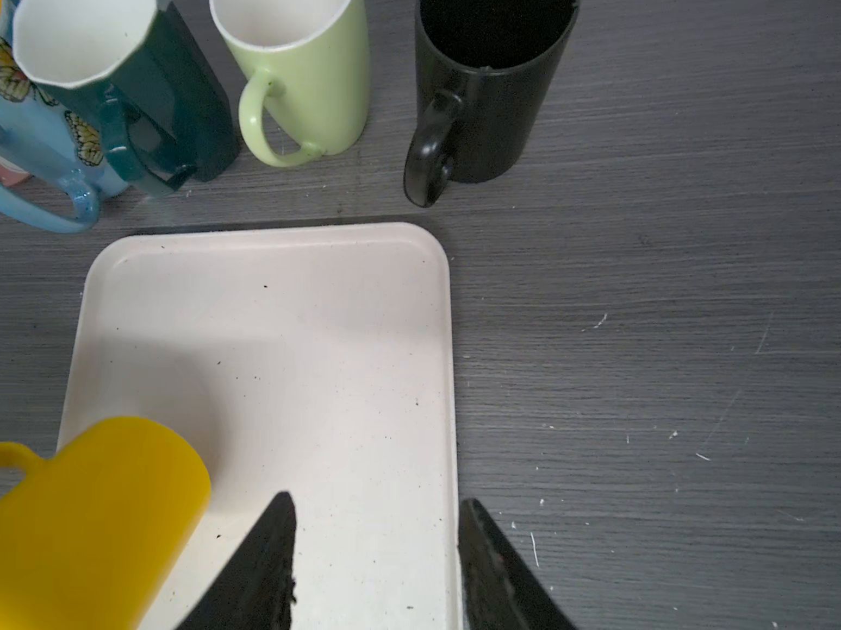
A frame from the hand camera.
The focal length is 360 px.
**Suppose the image is mirrored top-to-bottom; is the teal mug @ (x=108, y=49) then positioned lower in it than the yellow mug @ (x=64, y=558)?**
yes

**Would the lens need a shorter focus distance for the teal mug @ (x=108, y=49) than for the yellow mug @ (x=64, y=558)?**
no

